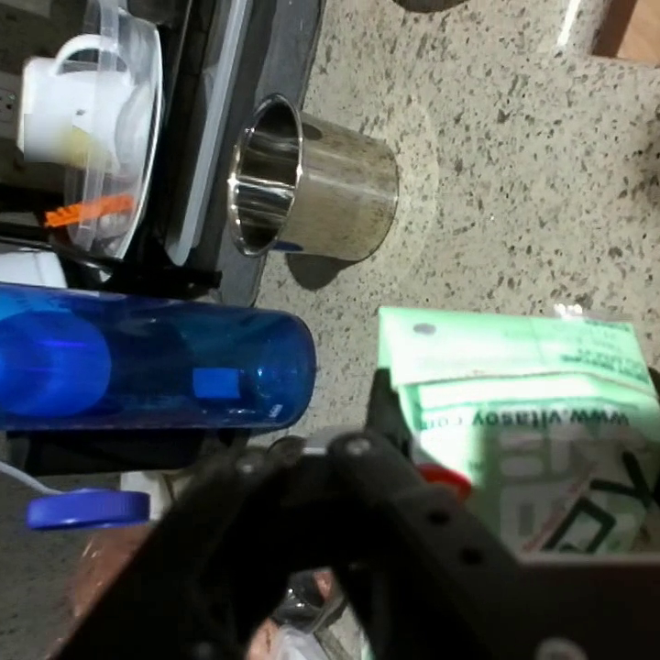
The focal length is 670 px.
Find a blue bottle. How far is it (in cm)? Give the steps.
Location: (30, 358)
Edges: (76, 428), (90, 293)
Size in the image = √((90 - 76)² + (428 - 293)²) = 136 px
Physical size ≈ 8.4 cm
Depth = focal length · physical size / size in the image = 670 · 8.4 / 136 = 41.4 cm
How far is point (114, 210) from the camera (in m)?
0.597
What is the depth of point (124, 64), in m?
0.555
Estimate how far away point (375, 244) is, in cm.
42.9
